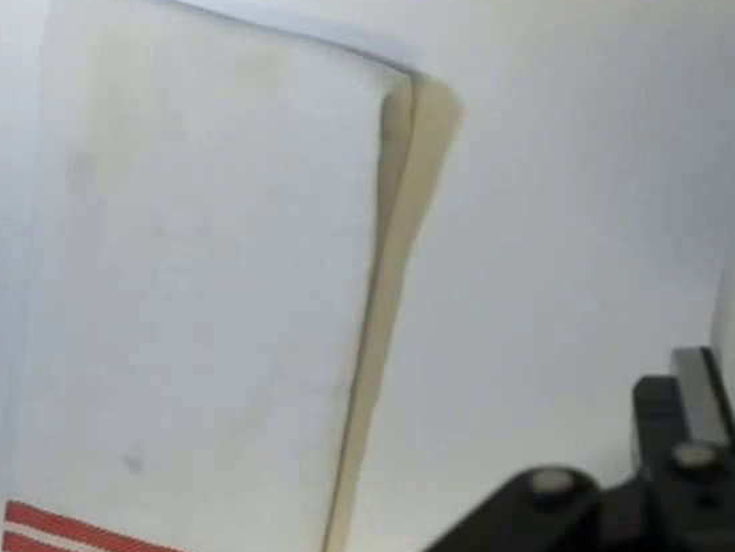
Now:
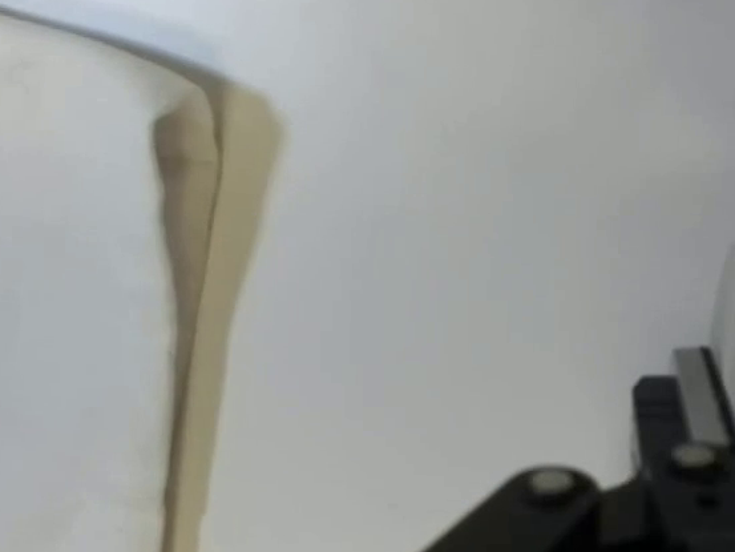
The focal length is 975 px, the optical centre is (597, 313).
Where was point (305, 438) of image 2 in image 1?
[463, 338]
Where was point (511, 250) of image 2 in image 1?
[627, 191]
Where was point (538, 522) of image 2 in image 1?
on the gripper
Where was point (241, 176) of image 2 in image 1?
[426, 142]
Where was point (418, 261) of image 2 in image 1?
[557, 200]
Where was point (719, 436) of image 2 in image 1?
on the gripper
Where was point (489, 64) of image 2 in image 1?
[616, 60]
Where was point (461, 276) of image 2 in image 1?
[590, 210]
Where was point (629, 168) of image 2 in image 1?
[713, 130]
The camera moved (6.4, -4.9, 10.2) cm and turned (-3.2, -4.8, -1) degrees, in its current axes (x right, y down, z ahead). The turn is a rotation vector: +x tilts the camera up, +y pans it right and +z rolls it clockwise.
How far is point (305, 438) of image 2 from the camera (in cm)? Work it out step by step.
Match in image 1: (463, 338)
Lens distortion: small
Corrected for the turn = (463, 338) rotated by (3.2, 4.8, 1) degrees = (546, 282)
Parallax in x = 546 - 305 = 241 px
Pixels from centre = 546 - 597 = -51 px
Depth = (focal length * move right - pixels from centre * move ahead) / parallax = (975 * 6.4 - (-51) * 10.2) / 241 = (6240 - (-520.2)) / 241 = 6760.2 / 241 = 28.1 cm
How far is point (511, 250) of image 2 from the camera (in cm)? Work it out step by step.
Match in image 1: (627, 191)
Lens distortion: small
Corrected for the turn = (627, 191) rotated by (3.2, 4.8, 1) degrees = (712, 136)
Parallax in x = 712 - 511 = 201 px
Pixels from centre = 712 - 597 = 115 px
Depth = (focal length * move right - pixels from centre * move ahead) / parallax = (975 * 6.4 - 115 * 10.2) / 201 = (6240 - 1173) / 201 = 5067 / 201 = 25.2 cm
